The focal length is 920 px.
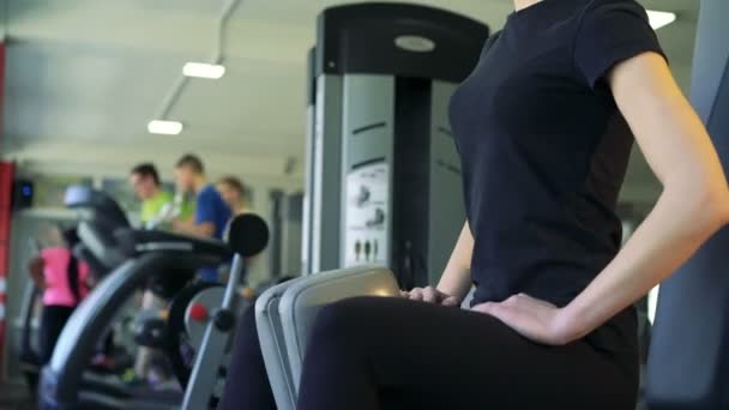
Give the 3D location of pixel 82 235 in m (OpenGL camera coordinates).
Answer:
(-1.14, -0.12, -3.70)

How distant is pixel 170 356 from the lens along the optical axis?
3404mm

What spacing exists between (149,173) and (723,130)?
3.96 metres

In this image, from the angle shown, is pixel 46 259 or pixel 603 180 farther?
pixel 46 259

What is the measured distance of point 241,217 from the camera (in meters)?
3.19

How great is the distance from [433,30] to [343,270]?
2234 millimetres

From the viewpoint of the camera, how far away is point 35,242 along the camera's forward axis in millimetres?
7645

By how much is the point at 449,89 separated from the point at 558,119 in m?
2.21

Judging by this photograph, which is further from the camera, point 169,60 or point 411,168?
point 169,60

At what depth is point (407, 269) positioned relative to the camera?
2.93 metres

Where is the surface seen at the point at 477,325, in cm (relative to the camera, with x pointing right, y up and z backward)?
(9, -10, -73)

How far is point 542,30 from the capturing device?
85 centimetres

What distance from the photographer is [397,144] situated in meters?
3.00

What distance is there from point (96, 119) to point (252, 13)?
3.87 metres

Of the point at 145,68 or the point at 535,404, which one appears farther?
the point at 145,68

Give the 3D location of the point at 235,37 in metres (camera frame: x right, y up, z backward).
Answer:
(-0.80, 1.04, -5.70)

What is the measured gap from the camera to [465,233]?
1087 millimetres

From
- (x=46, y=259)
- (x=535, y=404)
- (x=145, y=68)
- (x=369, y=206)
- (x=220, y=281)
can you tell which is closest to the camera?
(x=535, y=404)

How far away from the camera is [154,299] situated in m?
4.07

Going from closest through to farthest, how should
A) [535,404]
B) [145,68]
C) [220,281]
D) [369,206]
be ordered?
[535,404], [369,206], [220,281], [145,68]

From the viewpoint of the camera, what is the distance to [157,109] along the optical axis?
27.2 ft

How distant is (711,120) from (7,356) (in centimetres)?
809

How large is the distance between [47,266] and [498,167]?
5.07m
